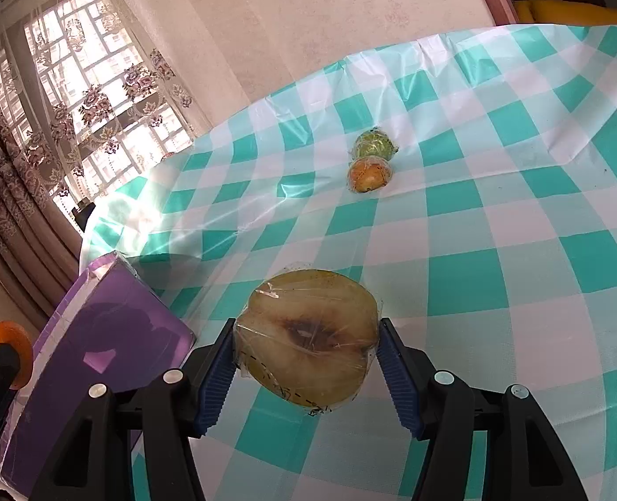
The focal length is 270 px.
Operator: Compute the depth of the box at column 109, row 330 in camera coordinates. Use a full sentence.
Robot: The distance from the camera to the box at column 109, row 330 is 7.1 inches.
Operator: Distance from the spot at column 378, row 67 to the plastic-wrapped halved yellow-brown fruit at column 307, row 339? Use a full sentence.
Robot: Taking depth into account, the plastic-wrapped halved yellow-brown fruit at column 307, row 339 and the spot at column 378, row 67 are 16.1 inches apart.
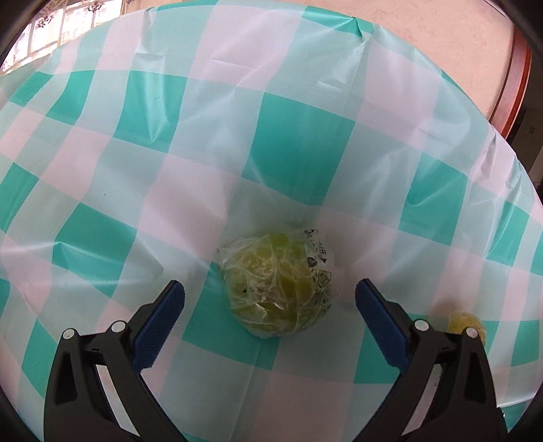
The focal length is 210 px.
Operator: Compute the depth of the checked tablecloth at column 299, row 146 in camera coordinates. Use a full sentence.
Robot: The distance from the camera to the checked tablecloth at column 299, row 146 is 4.0 inches.
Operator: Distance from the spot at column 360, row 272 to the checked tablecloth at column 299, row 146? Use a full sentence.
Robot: Taking depth into account, the checked tablecloth at column 299, row 146 and the spot at column 360, row 272 are 3.2 inches apart.
